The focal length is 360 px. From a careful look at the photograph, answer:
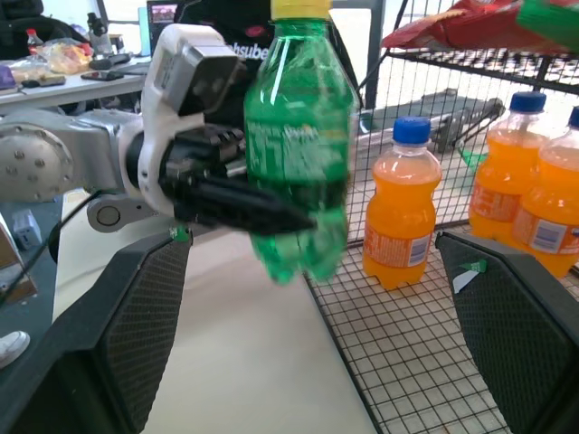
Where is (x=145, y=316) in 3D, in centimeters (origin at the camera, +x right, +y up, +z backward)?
(-2.7, -1.9, -6.9)

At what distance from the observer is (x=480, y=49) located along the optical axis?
20.1 cm

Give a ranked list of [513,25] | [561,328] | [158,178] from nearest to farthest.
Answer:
[561,328] < [513,25] < [158,178]

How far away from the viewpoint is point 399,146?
0.971 feet

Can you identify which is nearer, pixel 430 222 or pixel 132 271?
pixel 132 271

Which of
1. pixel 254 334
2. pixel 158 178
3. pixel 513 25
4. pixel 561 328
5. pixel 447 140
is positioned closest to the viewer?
pixel 561 328

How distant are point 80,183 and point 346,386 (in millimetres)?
255

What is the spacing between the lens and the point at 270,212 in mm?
197

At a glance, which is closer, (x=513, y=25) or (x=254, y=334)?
(x=513, y=25)

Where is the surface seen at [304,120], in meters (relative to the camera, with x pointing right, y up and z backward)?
(0.010, 0.050, -0.186)

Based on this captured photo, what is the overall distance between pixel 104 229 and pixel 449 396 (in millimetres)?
352

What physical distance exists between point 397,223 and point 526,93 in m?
0.195

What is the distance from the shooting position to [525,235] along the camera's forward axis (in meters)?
0.337

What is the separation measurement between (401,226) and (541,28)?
182mm

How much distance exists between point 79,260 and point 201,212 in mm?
263

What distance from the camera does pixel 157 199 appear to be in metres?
0.239

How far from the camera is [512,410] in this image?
0.226ft

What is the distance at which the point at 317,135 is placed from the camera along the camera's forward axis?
190 mm

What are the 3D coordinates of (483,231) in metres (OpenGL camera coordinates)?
(0.221, -0.017, -0.395)

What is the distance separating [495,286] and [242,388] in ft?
0.774

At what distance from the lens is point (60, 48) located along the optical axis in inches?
56.74

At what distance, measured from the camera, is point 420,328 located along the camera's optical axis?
30.2 cm

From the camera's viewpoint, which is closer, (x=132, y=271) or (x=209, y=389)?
(x=132, y=271)
